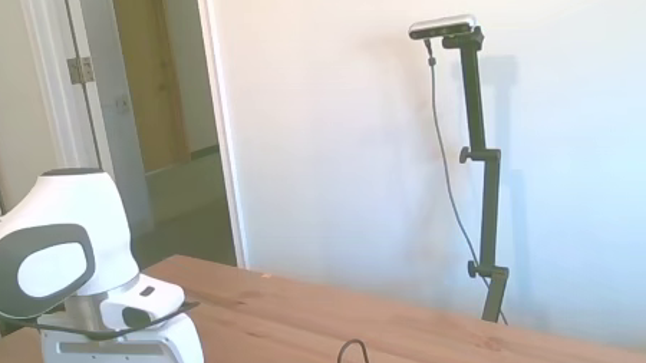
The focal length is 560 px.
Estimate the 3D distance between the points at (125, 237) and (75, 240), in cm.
7.3
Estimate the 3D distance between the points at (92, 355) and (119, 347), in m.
0.039
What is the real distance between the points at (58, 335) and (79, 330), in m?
0.060
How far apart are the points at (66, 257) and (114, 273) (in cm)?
7.2
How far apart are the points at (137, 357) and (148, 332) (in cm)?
4.8
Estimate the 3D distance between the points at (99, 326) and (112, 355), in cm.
5.5
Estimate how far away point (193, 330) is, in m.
0.633
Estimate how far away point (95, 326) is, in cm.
60.7
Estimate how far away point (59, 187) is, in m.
0.571
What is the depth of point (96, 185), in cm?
58.9
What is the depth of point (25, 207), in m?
0.557
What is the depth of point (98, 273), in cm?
59.4
